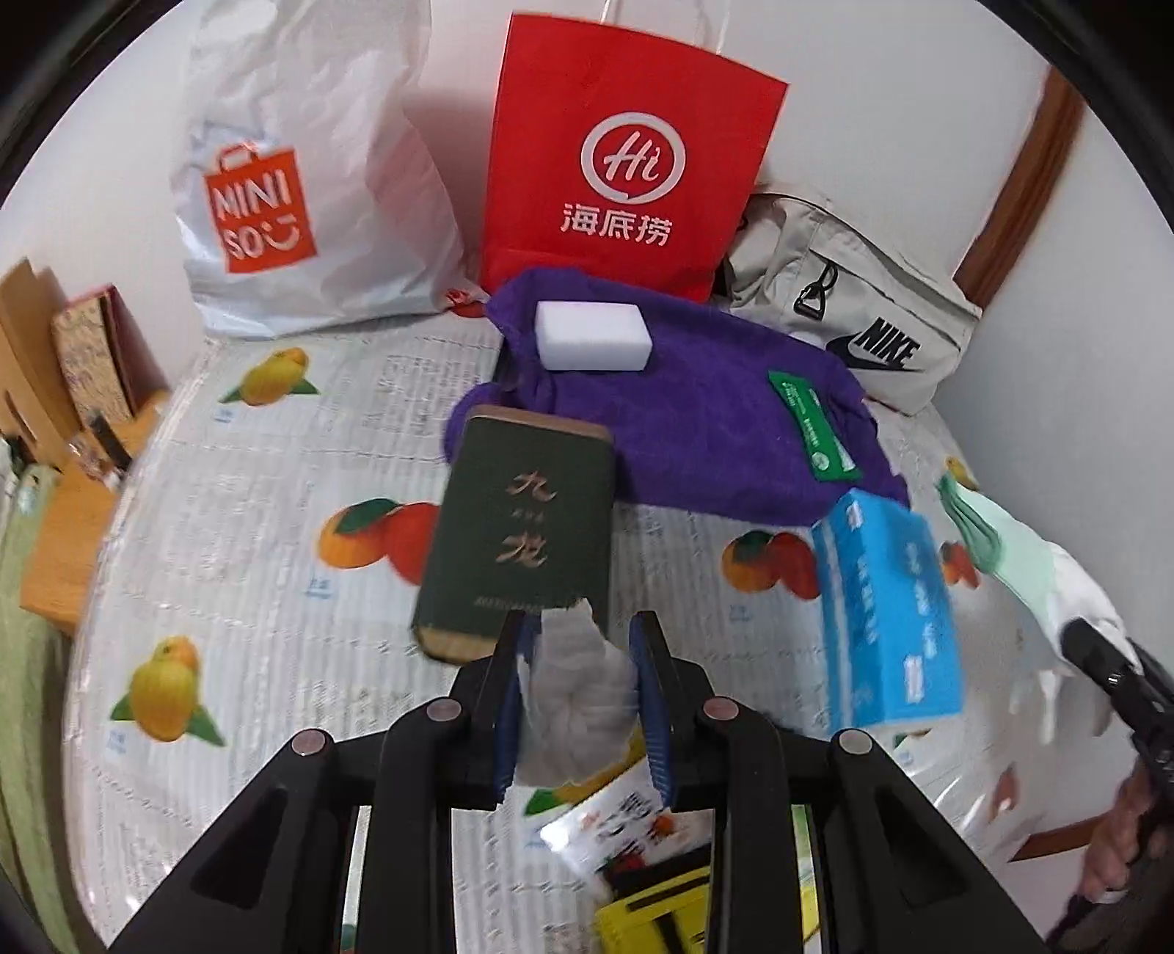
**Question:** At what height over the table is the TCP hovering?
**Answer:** 10.3 cm

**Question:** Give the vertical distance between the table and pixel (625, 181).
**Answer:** 13.5 cm

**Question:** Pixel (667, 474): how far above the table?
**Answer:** 3.1 cm

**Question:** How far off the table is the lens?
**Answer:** 22.9 cm

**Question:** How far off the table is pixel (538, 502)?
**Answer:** 6.3 cm

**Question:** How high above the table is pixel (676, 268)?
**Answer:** 5.9 cm

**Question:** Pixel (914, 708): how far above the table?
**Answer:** 5.8 cm

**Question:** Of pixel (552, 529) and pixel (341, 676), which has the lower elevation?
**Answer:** pixel (341, 676)

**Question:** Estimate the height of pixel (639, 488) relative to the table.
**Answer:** 1.5 cm

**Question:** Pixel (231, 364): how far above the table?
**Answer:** 0.0 cm

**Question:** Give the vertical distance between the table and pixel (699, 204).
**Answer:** 13.0 cm

